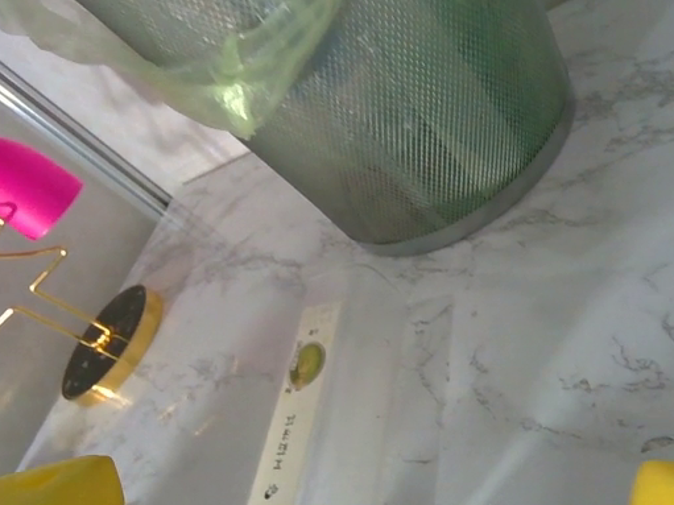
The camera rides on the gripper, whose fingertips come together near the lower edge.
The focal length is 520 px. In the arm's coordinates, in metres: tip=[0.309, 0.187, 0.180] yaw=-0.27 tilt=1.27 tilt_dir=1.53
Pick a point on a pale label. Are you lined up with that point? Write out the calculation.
Pale label: at (272, 493)
Going straight down, the gripper lands: below the picture
Error right in the picture ≈ -0.139 m
Error up in the picture ≈ 0.066 m
Picture right, in the arm's axes = (cos(yaw), sin(yaw)) = (cos(-0.27), sin(-0.27)) = (0.964, -0.267)
Picture up, in the arm's axes = (-sin(yaw), cos(yaw)) = (0.267, 0.964)
Move = error right × picture right + error up × picture up = -0.139 × (0.964, -0.267) + 0.066 × (0.267, 0.964) = (-0.116, 0.101) m
Goal = tip + move = (0.309, 0.187) + (-0.116, 0.101) = (0.193, 0.288) m
Distance to move = √((-0.116)² + 0.101²) = 0.154 m
Lined up (within 0.02 m)? 0.154 ≥ 0.02, so no
